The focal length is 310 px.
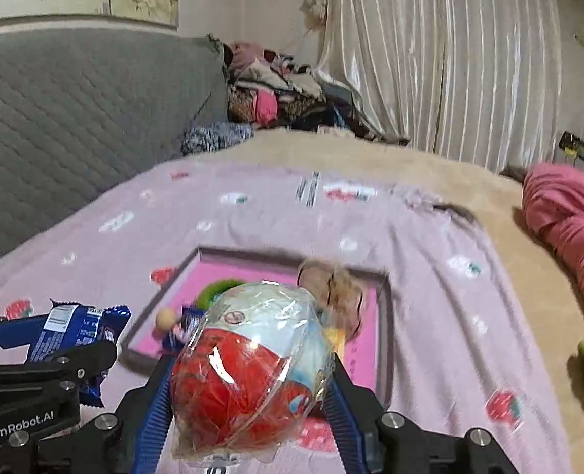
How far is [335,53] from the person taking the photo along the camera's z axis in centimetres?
224.3

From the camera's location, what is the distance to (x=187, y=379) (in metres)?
0.078

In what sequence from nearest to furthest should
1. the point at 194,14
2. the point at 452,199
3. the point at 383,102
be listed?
1. the point at 452,199
2. the point at 194,14
3. the point at 383,102

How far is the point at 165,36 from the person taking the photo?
120.4cm

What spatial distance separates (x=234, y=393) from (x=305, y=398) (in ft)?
0.079

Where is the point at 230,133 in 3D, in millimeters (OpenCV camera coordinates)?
(-263, -470, 1333)

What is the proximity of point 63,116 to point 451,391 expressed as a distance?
3.414ft

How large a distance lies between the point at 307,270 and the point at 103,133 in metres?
0.827

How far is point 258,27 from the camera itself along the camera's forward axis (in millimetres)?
2272

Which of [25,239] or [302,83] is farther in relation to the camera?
[302,83]

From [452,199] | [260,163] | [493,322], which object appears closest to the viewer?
[493,322]

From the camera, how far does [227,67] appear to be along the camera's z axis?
5.580 ft

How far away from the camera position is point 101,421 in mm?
59

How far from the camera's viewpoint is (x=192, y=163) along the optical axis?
971mm

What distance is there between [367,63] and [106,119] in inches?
82.43

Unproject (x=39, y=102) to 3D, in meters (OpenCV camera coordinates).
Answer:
(-0.642, -0.398, 0.570)

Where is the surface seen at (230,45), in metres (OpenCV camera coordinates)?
(-0.352, -1.296, 1.767)

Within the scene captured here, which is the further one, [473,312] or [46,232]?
[46,232]

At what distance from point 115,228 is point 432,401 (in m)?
0.640

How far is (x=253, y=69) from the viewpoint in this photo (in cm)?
173.5

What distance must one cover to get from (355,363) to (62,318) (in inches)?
11.91

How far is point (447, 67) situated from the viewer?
2.041m

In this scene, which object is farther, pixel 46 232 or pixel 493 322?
pixel 46 232
